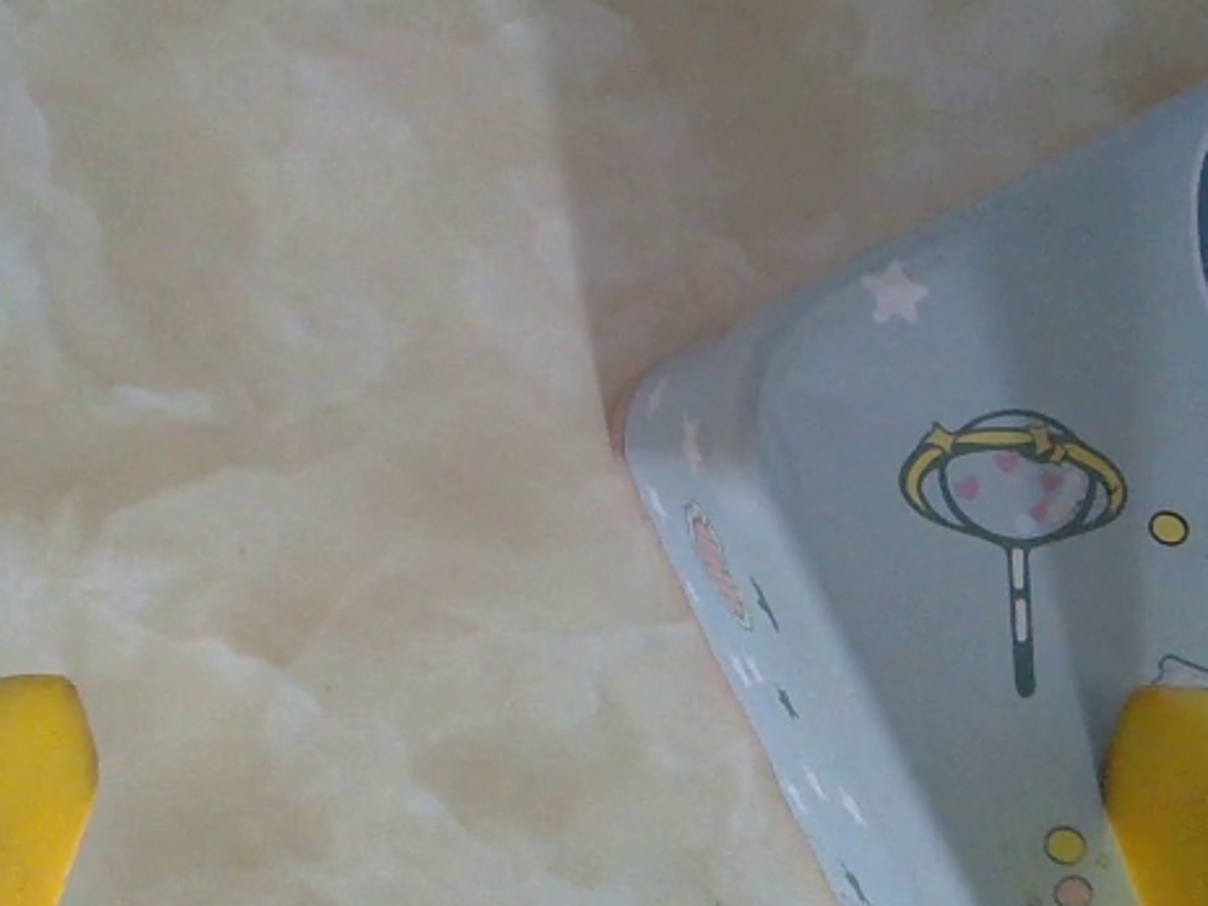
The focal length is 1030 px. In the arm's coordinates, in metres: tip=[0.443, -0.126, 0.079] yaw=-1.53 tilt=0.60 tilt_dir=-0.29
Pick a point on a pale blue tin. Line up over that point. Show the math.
Pale blue tin: pixel (998, 357)
Spot straight below the gripper: (505, 632)
Gap right in the image ≈ 0.035 m
Gap up in the image ≈ 0.035 m
Image right, in the arm's axes = (cos(yaw), sin(yaw)) = (cos(-1.53), sin(-1.53)) = (0.041, -0.999)
Image up, in the arm's axes = (-sin(yaw), cos(yaw)) = (0.999, 0.041)
Move = gap right * image right + gap up * image up = 0.035 * (0.041, -0.999) + 0.035 * (0.999, 0.041) = (0.036, -0.034) m
New position = tip + move = (0.443, -0.126) + (0.036, -0.034) = (0.479, -0.160) m
Distance to move = sqrt(0.036^2 + (-0.034)^2) = 0.050 m
Already lined up (within 0.02 m)? 0.050 >= 0.02, so no
